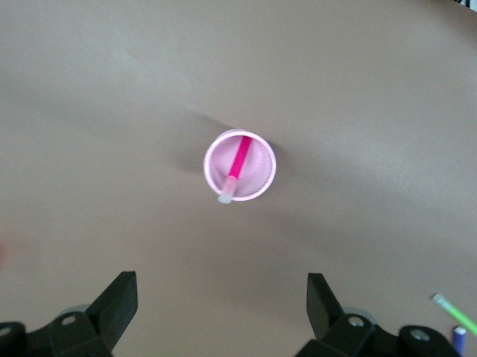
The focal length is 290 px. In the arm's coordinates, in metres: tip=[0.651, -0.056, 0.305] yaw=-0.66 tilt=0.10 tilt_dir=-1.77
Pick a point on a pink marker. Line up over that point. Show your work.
Pink marker: pixel (226, 196)
Where the gripper would land: (225, 201)
Gap right in the picture: about 0.002 m
Gap up in the picture: about 0.005 m
Picture right, in the arm's axes = (cos(yaw), sin(yaw)) = (cos(-0.66), sin(-0.66)) = (0.790, -0.613)
Picture up, in the arm's axes = (-sin(yaw), cos(yaw)) = (0.613, 0.790)
Move = gap right * picture right + gap up * picture up = 0.002 * (0.790, -0.613) + 0.005 * (0.613, 0.790) = (0.005, 0.003) m
New position = tip + move = (0.651, -0.056) + (0.005, 0.003) = (0.656, -0.053) m
Length of the move = sqrt(0.005^2 + 0.003^2) = 0.006 m
Lined up to begin with (within 0.02 m)? 0.006 < 0.02, so yes
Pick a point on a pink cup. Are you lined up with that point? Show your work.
Pink cup: pixel (258, 169)
Where the gripper would land: (225, 201)
Gap right in the picture: about 0.053 m
Gap up in the picture: about 0.028 m
Picture right, in the arm's axes = (cos(yaw), sin(yaw)) = (cos(-0.66), sin(-0.66)) = (0.790, -0.613)
Picture up, in the arm's axes = (-sin(yaw), cos(yaw)) = (0.613, 0.790)
Move = gap right * picture right + gap up * picture up = 0.053 * (0.790, -0.613) + 0.028 * (0.613, 0.790) = (0.059, -0.010) m
New position = tip + move = (0.651, -0.056) + (0.059, -0.010) = (0.710, -0.066) m
Length of the move = sqrt(0.059^2 + (-0.010)^2) = 0.060 m
Lined up (within 0.02 m)? 0.060 >= 0.02, so no
